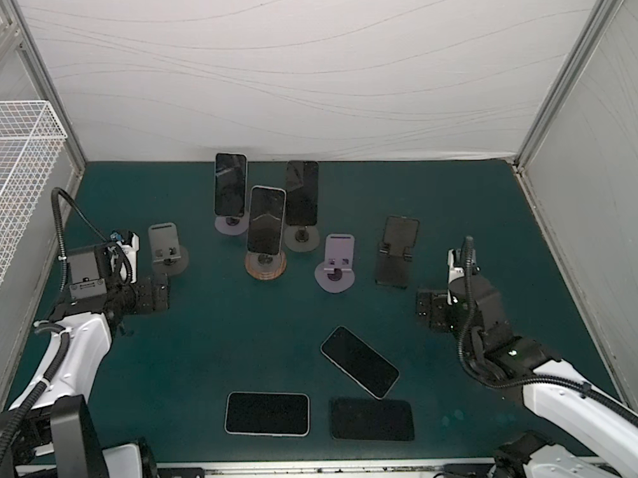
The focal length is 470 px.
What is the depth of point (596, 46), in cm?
99.5
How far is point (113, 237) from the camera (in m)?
0.78
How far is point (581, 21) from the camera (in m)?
0.98
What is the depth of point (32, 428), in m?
0.45
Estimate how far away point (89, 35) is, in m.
1.00
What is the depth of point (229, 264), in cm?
104.4
